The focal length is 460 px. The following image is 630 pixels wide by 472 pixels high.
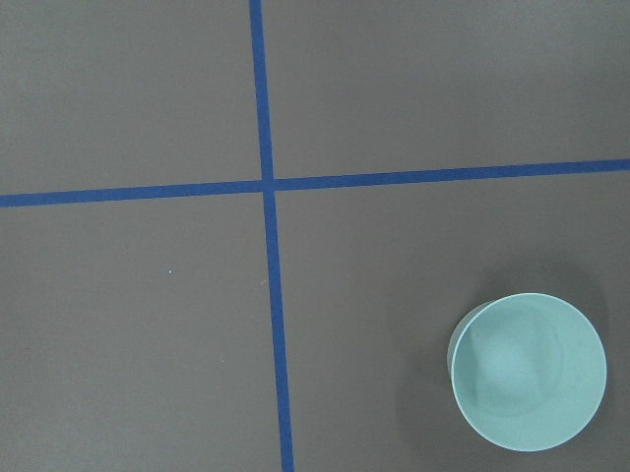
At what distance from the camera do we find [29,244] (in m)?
0.39

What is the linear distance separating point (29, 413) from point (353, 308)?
29.1cm

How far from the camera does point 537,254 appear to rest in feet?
1.29

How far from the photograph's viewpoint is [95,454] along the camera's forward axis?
1.275 ft

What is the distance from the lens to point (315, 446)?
391 mm

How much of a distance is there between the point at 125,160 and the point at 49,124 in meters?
0.07

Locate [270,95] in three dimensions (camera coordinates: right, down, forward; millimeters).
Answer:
(-38, -121, 389)

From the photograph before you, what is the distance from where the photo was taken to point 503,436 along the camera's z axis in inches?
14.18

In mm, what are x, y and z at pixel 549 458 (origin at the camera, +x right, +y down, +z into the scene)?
(203, 191, 393)

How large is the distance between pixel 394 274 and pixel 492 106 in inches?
6.59

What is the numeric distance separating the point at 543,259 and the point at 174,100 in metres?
0.34

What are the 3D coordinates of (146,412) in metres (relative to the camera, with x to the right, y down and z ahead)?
(-0.144, 0.149, 0.389)

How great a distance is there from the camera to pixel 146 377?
0.39 meters

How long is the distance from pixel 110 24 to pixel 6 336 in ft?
0.92

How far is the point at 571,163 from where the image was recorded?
393 mm

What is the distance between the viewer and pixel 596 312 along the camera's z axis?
0.39 meters

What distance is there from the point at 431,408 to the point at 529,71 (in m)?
0.30

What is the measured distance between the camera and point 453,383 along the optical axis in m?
0.36
